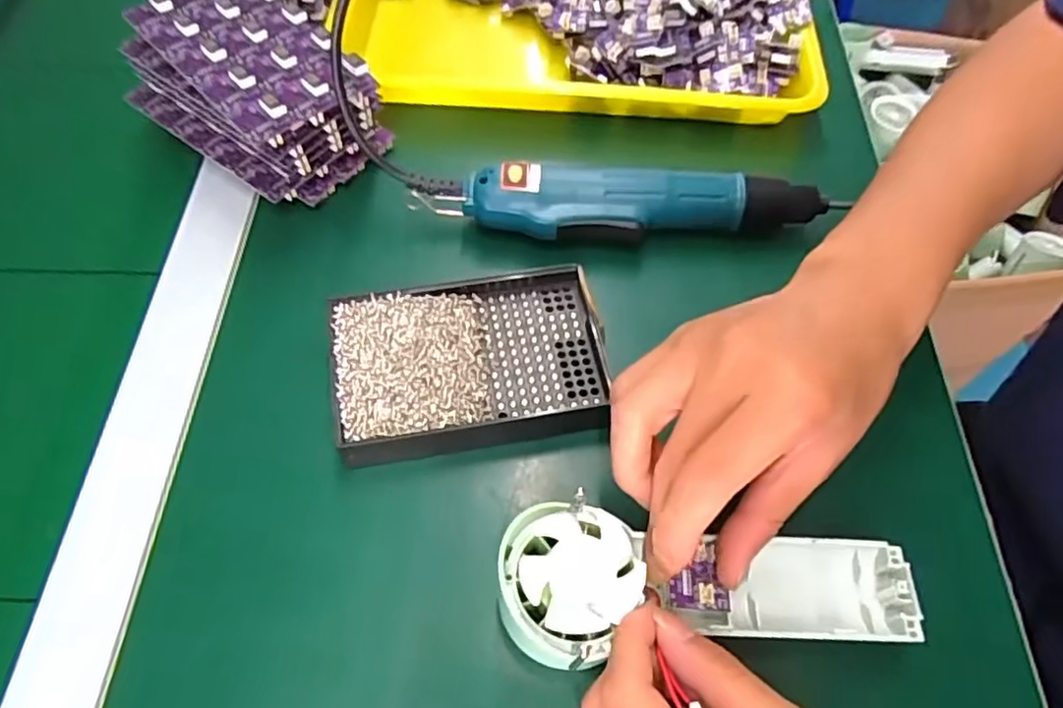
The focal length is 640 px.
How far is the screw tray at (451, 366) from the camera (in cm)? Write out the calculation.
Opposite edges: (331, 384), (604, 347)
Actual size parallel to the image plane ≈ 14.3 cm
Size in pixels = √((604 - 331)² + (384 - 347)²) = 275 px
Depth = focal length × actual size / size in pixels = 640 × 14.3 / 275 = 33.3 cm
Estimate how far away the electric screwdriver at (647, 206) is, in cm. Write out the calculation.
Opposite edges: (417, 193), (818, 217)
Actual size parallel to the image plane ≈ 23.8 cm
Size in pixels = √((818 - 417)² + (217 - 193)²) = 402 px
Depth = focal length × actual size / size in pixels = 640 × 23.8 / 402 = 37.9 cm
